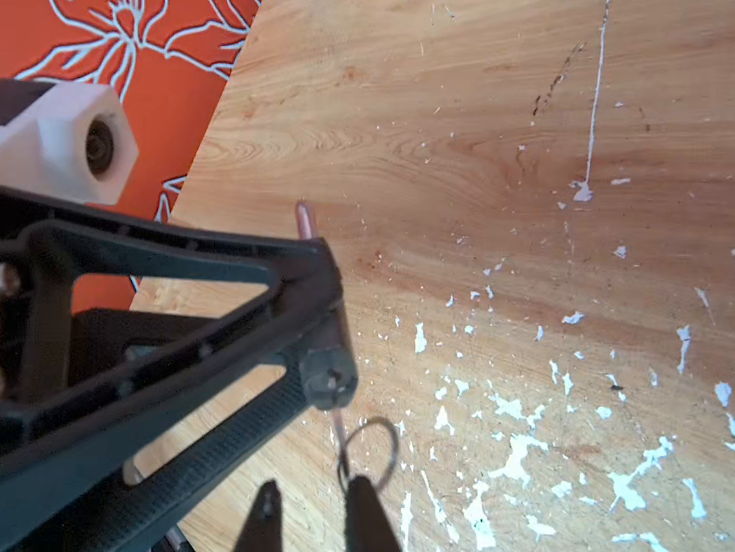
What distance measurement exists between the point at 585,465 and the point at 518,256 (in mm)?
120

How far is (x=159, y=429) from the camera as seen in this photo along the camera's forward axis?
0.085m

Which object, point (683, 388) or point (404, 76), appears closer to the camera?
point (683, 388)

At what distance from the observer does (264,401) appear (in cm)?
12.4

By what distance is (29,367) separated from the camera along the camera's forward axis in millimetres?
83

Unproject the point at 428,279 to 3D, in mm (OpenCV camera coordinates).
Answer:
(44, 1, 365)

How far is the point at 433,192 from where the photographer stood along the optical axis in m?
0.387

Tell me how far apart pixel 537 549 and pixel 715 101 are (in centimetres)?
25.2

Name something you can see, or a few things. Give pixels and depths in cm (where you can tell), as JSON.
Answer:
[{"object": "key ring", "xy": [370, 445]}, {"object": "paint-flecked worktop", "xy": [679, 117], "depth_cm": 29.3}]

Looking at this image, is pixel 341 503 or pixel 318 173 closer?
pixel 341 503

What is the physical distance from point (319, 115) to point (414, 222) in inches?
8.09

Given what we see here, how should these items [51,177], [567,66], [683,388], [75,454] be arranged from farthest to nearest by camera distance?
[567,66] > [683,388] > [51,177] > [75,454]

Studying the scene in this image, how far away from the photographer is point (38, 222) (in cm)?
9.2

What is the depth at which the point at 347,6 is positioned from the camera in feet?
1.832

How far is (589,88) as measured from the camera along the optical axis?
0.333 m

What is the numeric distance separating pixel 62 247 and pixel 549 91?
344mm

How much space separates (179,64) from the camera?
0.695 meters

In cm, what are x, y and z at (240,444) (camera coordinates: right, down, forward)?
(-3.2, 3.9, 11.9)
